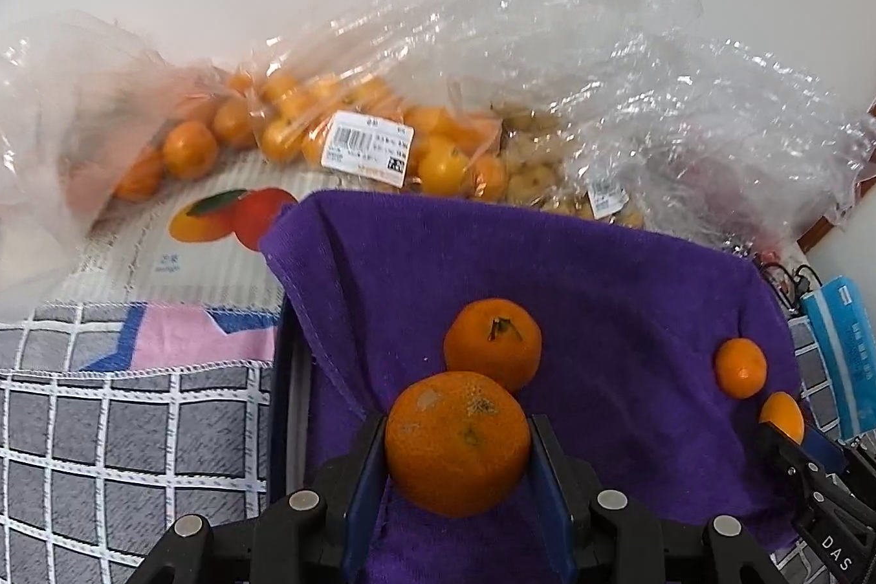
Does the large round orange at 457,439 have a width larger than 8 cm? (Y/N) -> N
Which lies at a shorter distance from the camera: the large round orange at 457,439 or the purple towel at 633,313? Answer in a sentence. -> In the depth comparison of the large round orange at 457,439 and the purple towel at 633,313, the closer one is the large round orange.
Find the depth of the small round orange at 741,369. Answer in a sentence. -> From where the picture was taken, the small round orange at 741,369 is about 20.6 cm away.
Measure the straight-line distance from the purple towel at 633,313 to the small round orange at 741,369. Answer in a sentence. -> Measured point to point, the purple towel at 633,313 and the small round orange at 741,369 are 8.5 cm apart.
